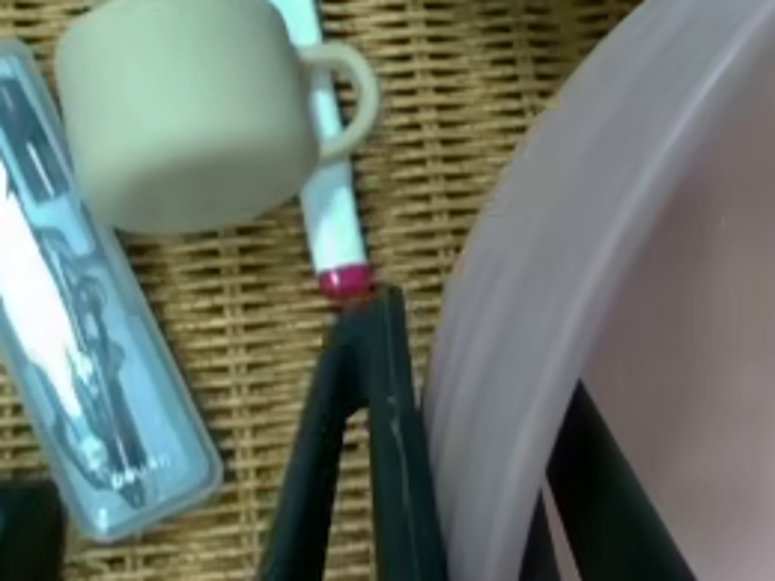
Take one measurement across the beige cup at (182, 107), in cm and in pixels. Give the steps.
Physical span ≈ 7.5 cm
Edge pixels: (66, 132), (370, 69)
Span in the image = √((370 - 66)² + (132 - 69)²) = 310 px
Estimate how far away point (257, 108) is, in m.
0.21
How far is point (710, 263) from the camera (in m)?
0.13
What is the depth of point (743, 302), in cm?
13.4
